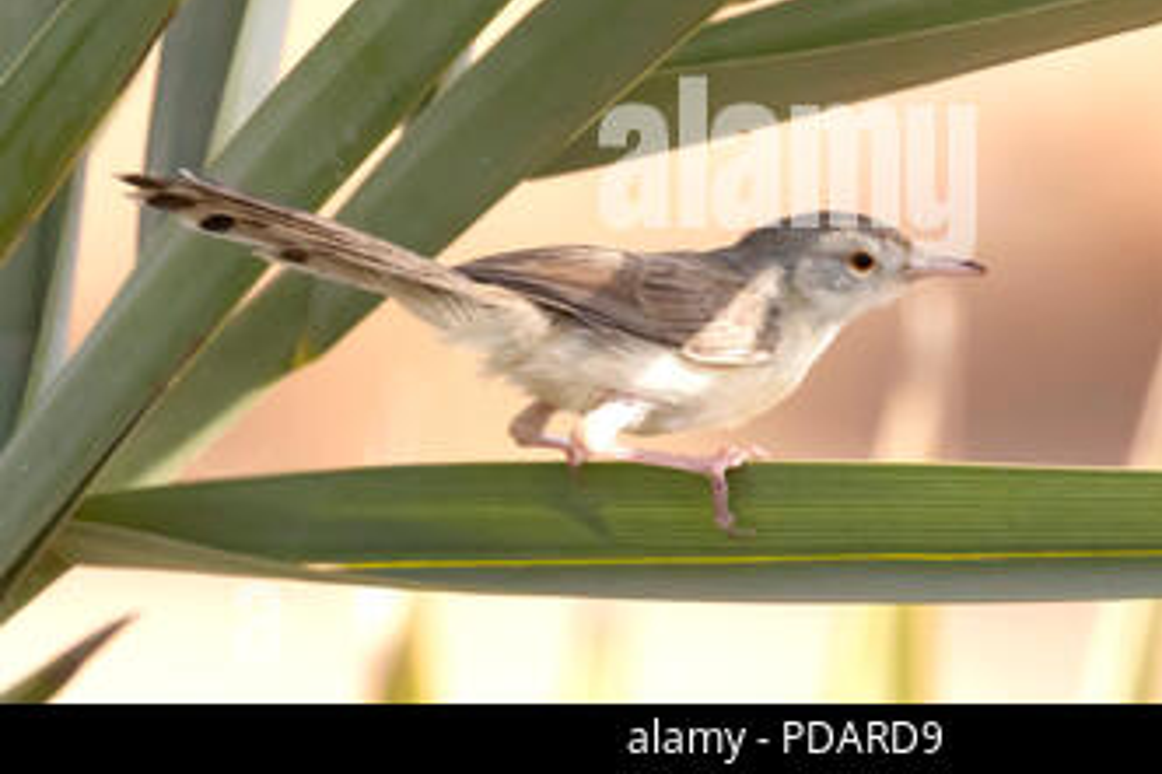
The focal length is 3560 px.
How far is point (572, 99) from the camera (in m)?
0.345
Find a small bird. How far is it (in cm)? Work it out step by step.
Position in the image: (610, 313)
Edge pixels: (134, 194), (981, 271)
Apparent size = sqrt((981 - 134)^2 + (271 - 194)^2) = 850 px
Physical size: about 10.8 cm
Distance from the camera = focal length * physical size / apparent size = 3560 * 10.8 / 850 = 45.2 cm
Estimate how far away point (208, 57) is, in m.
0.412
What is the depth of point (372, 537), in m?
0.360
